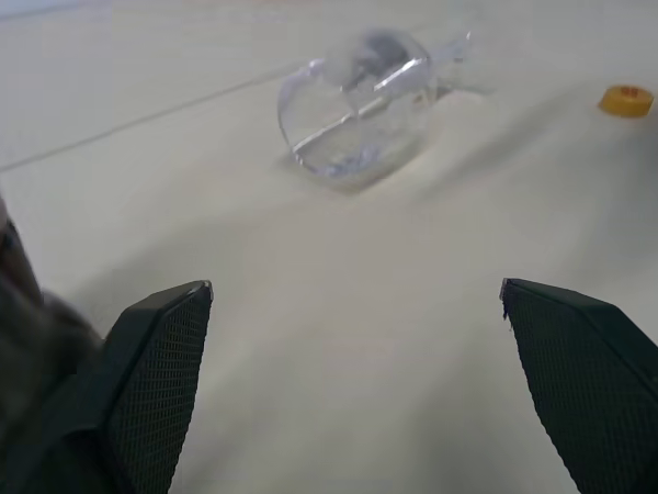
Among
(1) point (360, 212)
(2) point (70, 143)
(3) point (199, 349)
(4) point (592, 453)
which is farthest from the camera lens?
(2) point (70, 143)

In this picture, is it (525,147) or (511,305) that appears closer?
(511,305)

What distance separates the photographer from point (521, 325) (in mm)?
96

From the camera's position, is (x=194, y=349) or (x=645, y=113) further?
(x=645, y=113)

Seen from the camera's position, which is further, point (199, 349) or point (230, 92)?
point (230, 92)

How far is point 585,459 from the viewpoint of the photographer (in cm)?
7.3

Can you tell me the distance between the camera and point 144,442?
0.211ft

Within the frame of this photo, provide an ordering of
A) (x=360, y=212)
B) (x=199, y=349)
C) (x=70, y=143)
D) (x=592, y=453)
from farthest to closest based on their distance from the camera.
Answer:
(x=70, y=143) → (x=360, y=212) → (x=199, y=349) → (x=592, y=453)

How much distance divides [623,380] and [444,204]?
17.5 cm

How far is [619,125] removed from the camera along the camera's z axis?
0.969 feet

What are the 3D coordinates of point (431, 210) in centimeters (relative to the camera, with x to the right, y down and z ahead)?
(5.4, -2.0, 23.1)

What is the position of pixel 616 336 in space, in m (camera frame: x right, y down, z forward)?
(0.046, 0.014, 0.069)

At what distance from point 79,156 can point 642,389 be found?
31.6 cm

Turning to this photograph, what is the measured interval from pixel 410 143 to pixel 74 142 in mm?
231

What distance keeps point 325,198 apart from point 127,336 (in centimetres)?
17.8

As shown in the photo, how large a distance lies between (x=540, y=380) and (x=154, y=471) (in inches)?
2.89

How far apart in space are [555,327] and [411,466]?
2.28 inches

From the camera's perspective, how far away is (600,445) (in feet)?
0.227

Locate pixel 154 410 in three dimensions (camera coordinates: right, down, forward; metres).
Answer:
(-0.028, 0.026, 0.068)

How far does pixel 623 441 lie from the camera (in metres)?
0.065

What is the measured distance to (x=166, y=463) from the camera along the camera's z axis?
71 mm

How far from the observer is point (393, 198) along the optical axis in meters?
0.239

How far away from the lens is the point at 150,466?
66 mm
